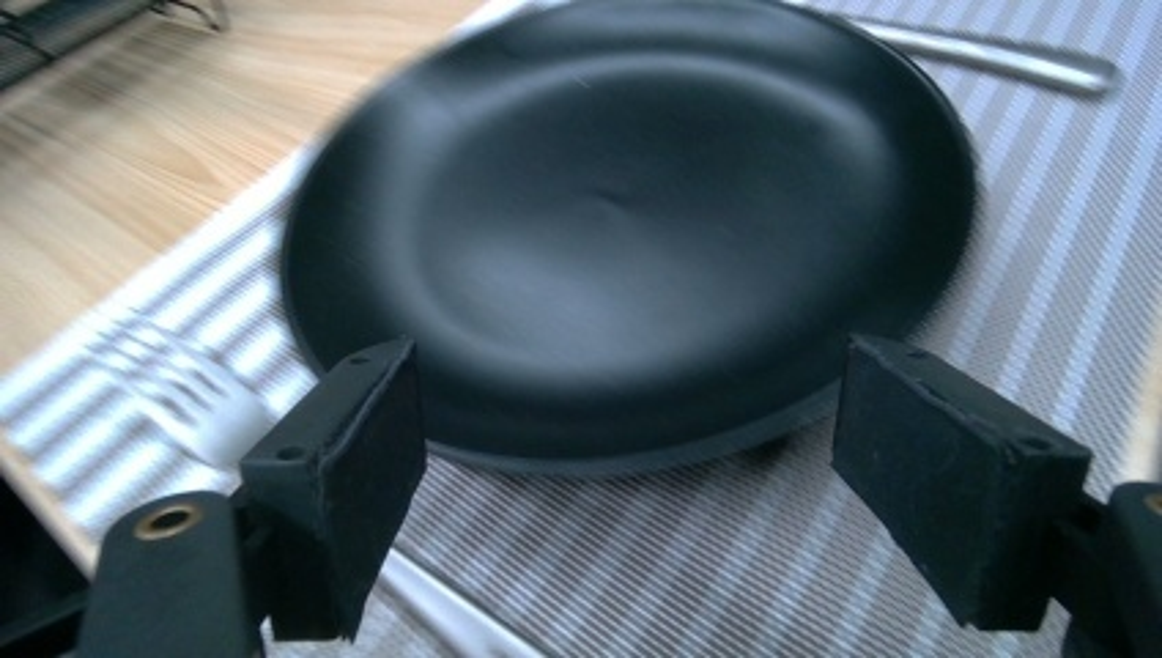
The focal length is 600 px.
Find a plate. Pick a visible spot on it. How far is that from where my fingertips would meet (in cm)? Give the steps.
Where the fingertips would meet: pixel (627, 363), depth ≈ 11.2 cm
Plate: pixel (642, 196), depth ≈ 21.8 cm
Forward = object depth − fingertip depth = 21.8 − 11.2 = 10.6 cm
Right of the fingertips ≈ 1.4 cm
Down from the fingertips ≈ -5.5 cm
Straight-line distance = √(forward² + right² + down²) = √(10.6² + 1.4² + (-5.5)²) = 12.0 cm
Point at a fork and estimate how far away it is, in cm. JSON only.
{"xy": [206, 409], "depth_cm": 19.4}
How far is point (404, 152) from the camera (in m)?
0.23
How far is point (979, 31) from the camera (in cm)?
25.4
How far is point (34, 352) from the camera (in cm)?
22.6
